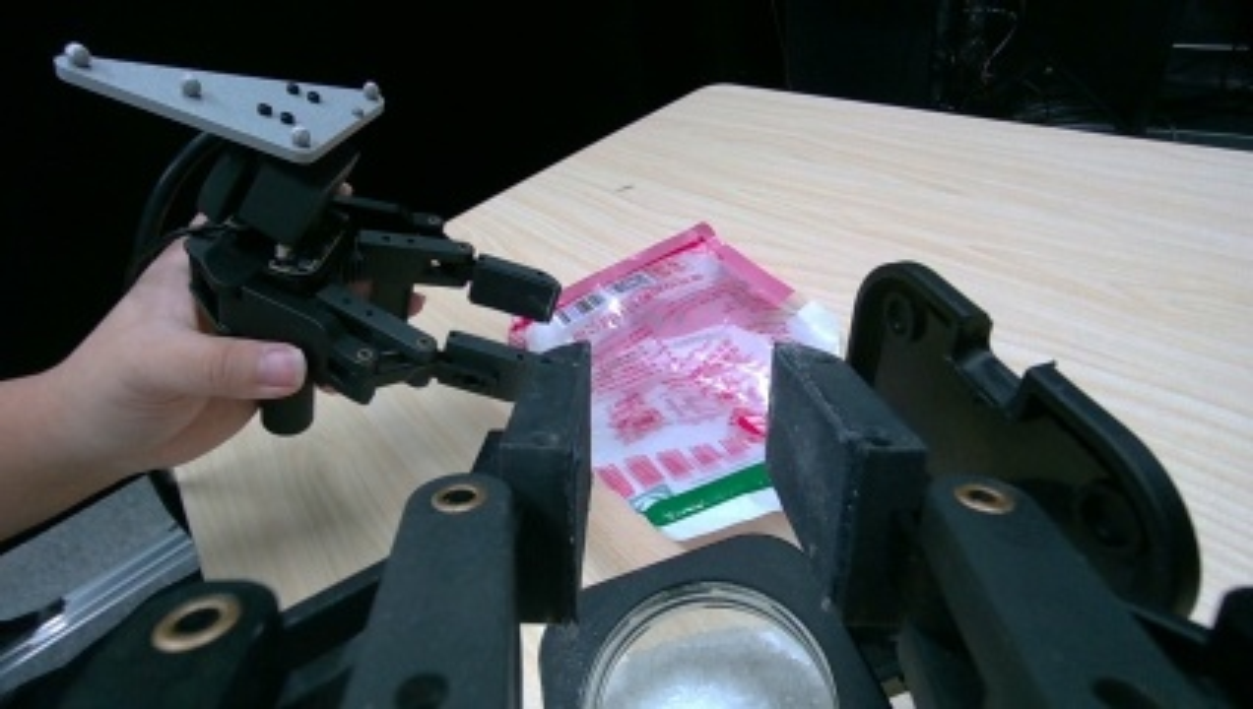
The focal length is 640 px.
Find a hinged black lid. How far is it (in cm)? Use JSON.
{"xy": [1021, 429], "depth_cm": 9.5}
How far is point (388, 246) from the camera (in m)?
0.27
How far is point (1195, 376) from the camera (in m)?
0.28
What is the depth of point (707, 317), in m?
0.34
